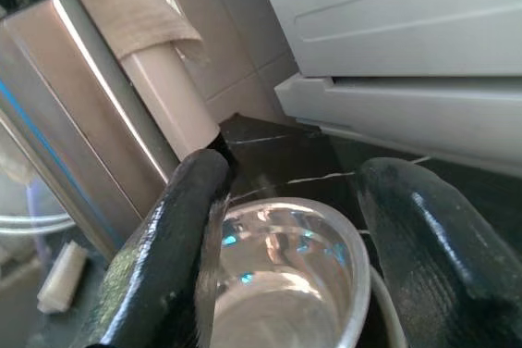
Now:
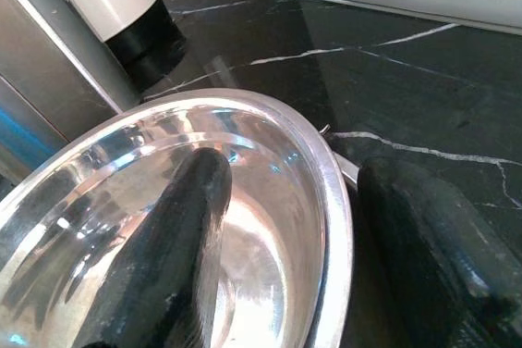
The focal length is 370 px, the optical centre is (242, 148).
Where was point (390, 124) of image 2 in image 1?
hidden
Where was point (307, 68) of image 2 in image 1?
[328, 185]
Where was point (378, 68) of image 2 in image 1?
hidden
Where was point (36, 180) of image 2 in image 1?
hidden
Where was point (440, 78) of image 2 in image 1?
hidden
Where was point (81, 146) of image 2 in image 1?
hidden
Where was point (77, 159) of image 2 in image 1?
hidden
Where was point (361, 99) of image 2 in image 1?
hidden
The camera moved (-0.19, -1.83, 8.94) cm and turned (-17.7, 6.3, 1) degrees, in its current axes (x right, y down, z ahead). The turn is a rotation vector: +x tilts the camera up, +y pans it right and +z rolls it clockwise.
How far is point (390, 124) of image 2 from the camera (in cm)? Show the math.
In image 1: hidden, so can't triangulate
Estimated depth ~ 17.4 cm
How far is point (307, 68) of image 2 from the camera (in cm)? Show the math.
In image 1: (328, 185)
Lens distortion: small
Corrected for the turn = (328, 185) rotated by (17.7, -6.3, -1) degrees = (286, 69)
Parallax in x = 286 - 307 = -21 px
Pixels from centre = 286 - 242 = 44 px
Depth = (focal length * move right - pixels from centre * move ahead) / parallax = (370 * (-0.19) - 44 * 8.94) / (-21) = (-70.3 - 393.36) / (-21) = -463.66 / (-21) = 22.1 cm
